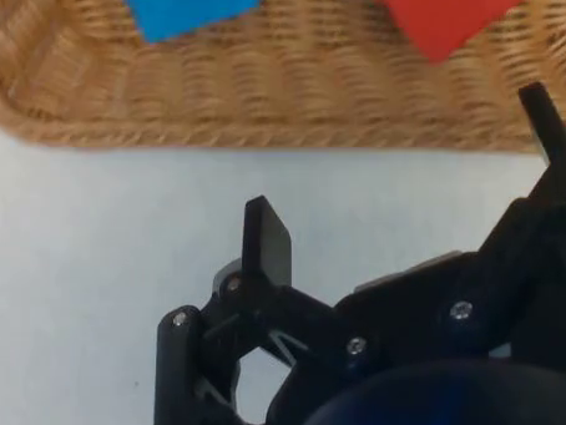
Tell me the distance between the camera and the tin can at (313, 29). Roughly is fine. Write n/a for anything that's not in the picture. n/a
